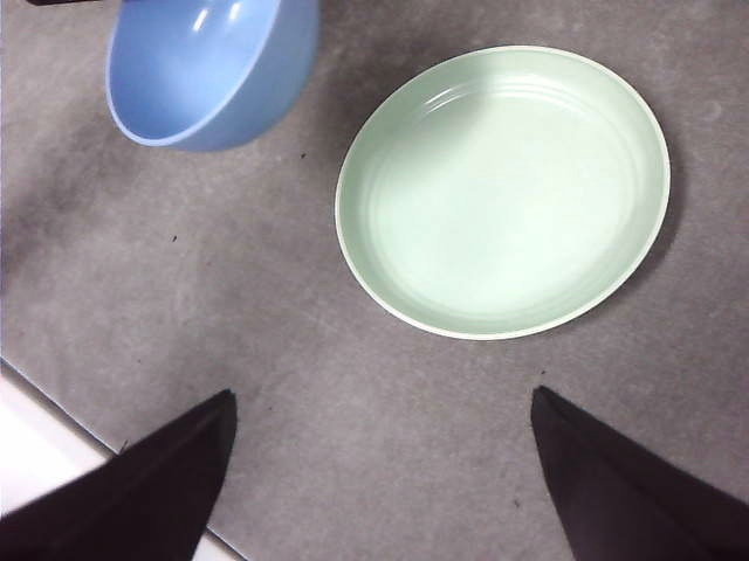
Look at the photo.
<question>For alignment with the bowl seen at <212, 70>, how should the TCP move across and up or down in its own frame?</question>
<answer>10.8 centimeters left, 7.4 centimeters up</answer>
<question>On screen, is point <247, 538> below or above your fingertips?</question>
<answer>below</answer>
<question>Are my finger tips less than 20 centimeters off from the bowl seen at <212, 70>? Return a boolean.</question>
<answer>false</answer>
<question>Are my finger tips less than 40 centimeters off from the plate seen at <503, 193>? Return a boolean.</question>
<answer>true</answer>
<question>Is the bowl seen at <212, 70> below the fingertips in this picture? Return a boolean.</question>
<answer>false</answer>
